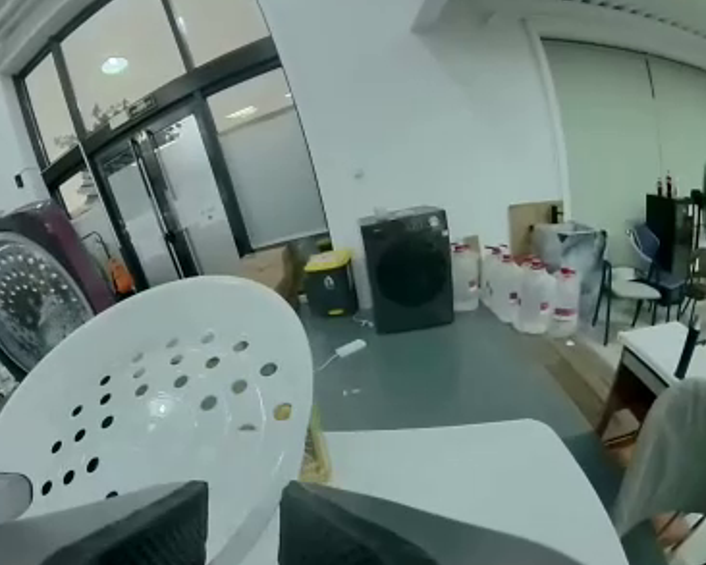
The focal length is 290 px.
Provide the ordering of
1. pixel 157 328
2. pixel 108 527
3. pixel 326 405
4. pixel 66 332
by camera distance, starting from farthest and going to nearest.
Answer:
1. pixel 326 405
2. pixel 66 332
3. pixel 157 328
4. pixel 108 527

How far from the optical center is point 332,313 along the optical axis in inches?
107.10

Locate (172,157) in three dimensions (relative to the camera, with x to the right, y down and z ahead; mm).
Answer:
(-1845, -1478, 2739)

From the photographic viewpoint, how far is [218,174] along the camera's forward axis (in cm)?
284.0

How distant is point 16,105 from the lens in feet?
6.63

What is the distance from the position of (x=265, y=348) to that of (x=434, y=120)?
2.90 metres

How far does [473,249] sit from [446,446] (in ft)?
7.86

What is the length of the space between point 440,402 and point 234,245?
256.3cm

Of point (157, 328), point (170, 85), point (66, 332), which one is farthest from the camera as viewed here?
point (170, 85)

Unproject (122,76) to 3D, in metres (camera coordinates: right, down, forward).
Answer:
(-2.304, -2.536, 2.362)

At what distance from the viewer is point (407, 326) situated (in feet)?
7.58

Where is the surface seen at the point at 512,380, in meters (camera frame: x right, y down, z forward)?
(0.950, 0.522, 1.670)

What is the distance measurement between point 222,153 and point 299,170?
838 mm

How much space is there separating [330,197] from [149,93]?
2.28 meters

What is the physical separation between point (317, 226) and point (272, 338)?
9.895ft

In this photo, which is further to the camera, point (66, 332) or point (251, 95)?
point (251, 95)

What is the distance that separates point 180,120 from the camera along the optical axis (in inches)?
103.49

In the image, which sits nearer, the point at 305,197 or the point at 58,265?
the point at 58,265

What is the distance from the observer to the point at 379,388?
5.661ft

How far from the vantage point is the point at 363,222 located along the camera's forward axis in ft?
7.14

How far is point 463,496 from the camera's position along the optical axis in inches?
12.93

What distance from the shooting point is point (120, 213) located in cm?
284.6

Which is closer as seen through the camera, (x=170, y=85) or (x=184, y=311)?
(x=184, y=311)
